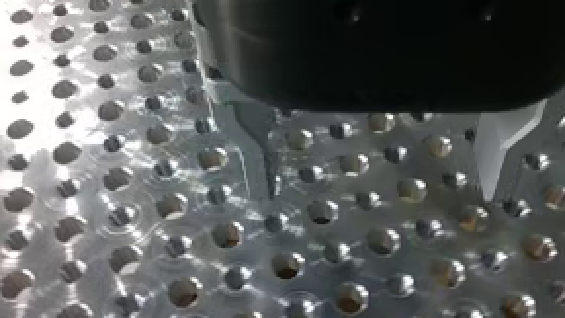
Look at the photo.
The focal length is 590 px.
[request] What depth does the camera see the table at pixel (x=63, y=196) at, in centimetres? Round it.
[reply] approx. 18 centimetres
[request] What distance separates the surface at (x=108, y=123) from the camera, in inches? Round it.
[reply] approx. 8 inches
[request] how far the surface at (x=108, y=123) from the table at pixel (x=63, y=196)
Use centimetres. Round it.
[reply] approx. 3 centimetres
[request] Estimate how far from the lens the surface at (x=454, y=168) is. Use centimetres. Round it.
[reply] approx. 18 centimetres
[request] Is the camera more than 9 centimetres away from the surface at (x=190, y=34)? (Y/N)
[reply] Y
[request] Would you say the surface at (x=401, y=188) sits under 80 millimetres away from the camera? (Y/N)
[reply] N
